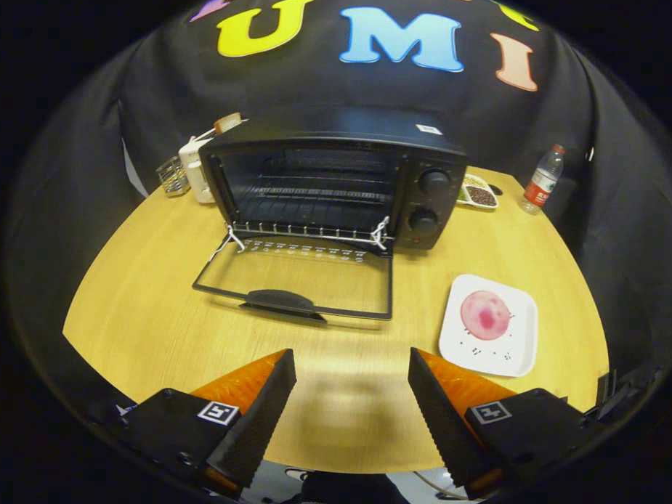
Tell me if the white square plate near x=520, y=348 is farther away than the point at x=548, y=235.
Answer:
Nope.
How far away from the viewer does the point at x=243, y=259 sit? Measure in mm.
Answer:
353mm.
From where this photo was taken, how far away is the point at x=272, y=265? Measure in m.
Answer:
0.344m.
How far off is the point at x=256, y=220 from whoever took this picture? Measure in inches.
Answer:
14.1in.
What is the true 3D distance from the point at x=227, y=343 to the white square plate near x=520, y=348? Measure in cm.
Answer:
39.6cm.
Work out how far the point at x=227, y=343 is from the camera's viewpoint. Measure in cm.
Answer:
25.4cm.
